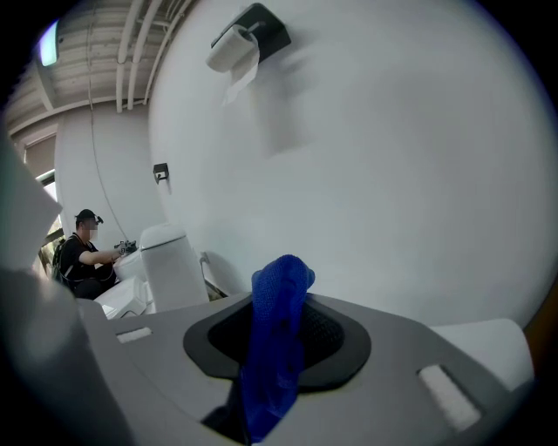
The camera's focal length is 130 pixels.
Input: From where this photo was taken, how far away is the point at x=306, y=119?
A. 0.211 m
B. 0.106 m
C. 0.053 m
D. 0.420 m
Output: A
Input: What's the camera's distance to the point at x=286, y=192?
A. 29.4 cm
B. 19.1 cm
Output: A
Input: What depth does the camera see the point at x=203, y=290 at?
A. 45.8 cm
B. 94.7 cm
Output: A
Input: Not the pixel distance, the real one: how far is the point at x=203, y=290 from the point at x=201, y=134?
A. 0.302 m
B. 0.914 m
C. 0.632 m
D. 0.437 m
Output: C
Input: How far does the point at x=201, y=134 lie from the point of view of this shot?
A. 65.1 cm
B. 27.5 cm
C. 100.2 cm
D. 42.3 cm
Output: D
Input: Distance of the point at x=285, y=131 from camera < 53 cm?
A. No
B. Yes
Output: B
